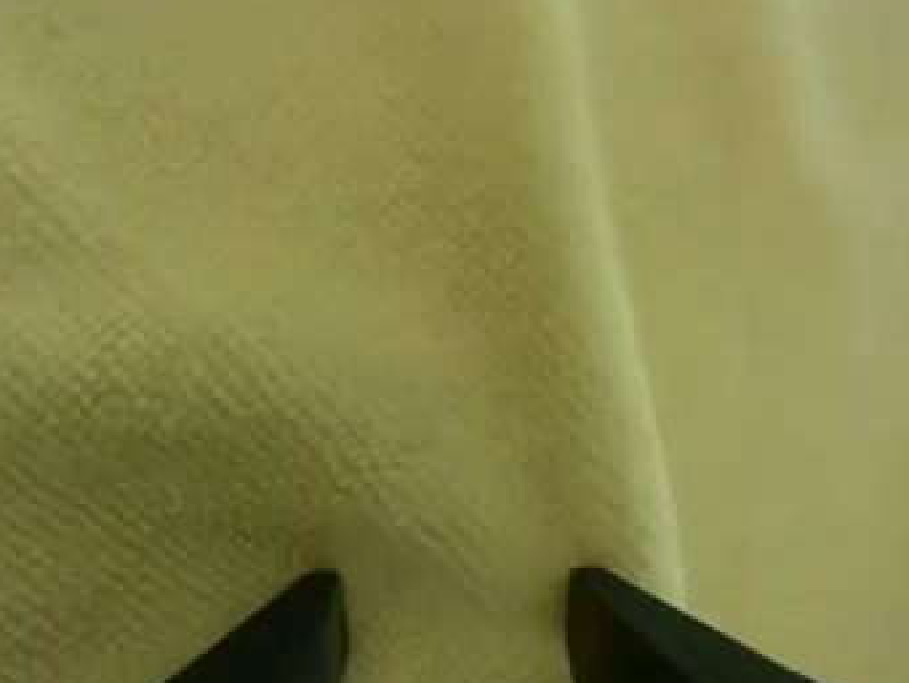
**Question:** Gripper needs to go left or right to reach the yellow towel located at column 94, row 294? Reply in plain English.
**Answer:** Left for the yellow towel.

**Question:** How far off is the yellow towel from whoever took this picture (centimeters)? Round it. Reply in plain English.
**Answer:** The depth is 9cm.

